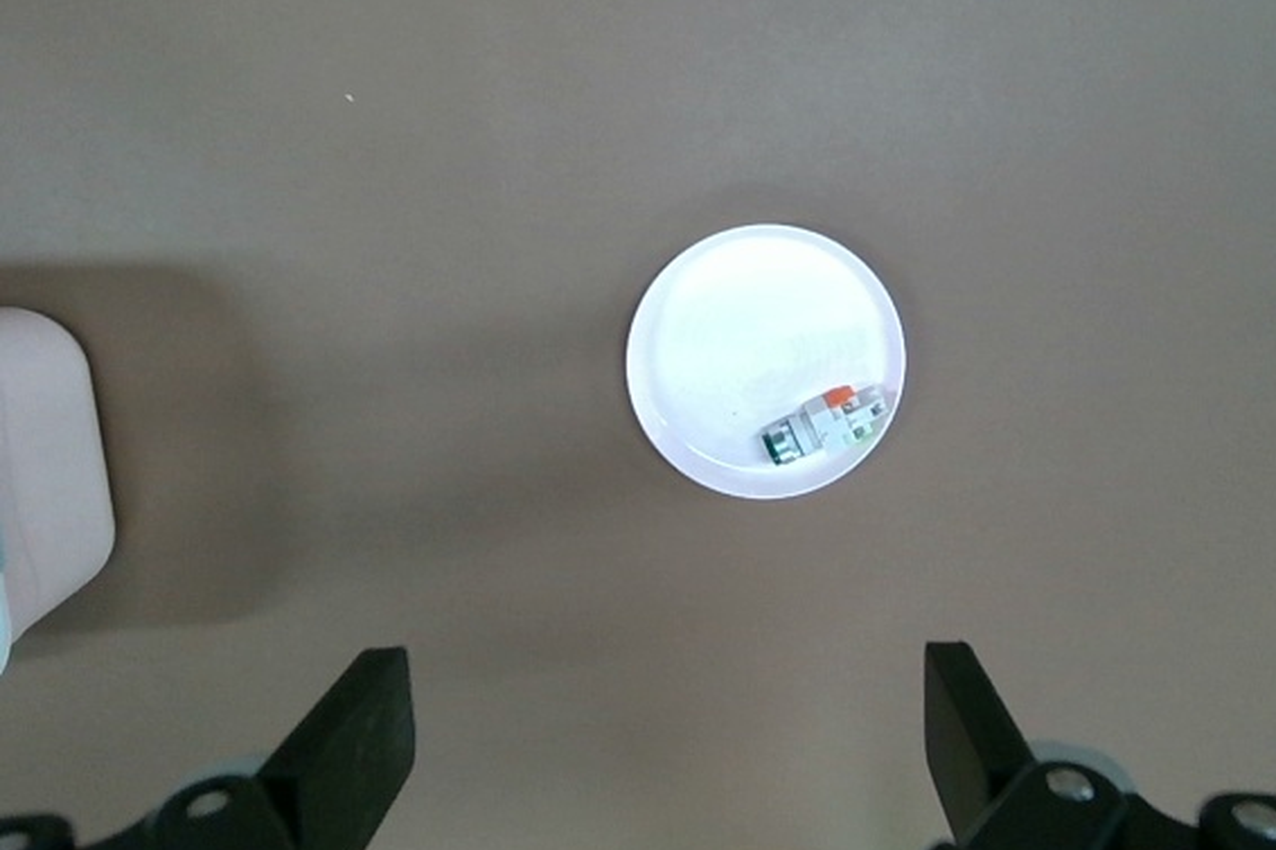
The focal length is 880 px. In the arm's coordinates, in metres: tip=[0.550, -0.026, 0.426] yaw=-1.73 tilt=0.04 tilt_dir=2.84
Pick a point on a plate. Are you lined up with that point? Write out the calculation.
Plate: at (769, 316)
Going straight down, the gripper lands at: (707, 332)
Gap right in the image ≈ 0.042 m
Gap up in the image ≈ 0.010 m
Image right, in the arm's axes = (cos(yaw), sin(yaw)) = (cos(-1.73), sin(-1.73)) = (-0.159, -0.987)
Image up, in the arm's axes = (-sin(yaw), cos(yaw)) = (0.987, -0.159)
Move = gap right × image right + gap up × image up = 0.042 × (-0.159, -0.987) + 0.010 × (0.987, -0.159) = (0.003, -0.043) m
Goal = tip + move = (0.550, -0.026) + (0.003, -0.043) = (0.553, -0.069) m
Distance to move = √(0.003² + (-0.043)²) = 0.043 m
Lined up (within 0.02 m)? 0.043 ≥ 0.02, so no
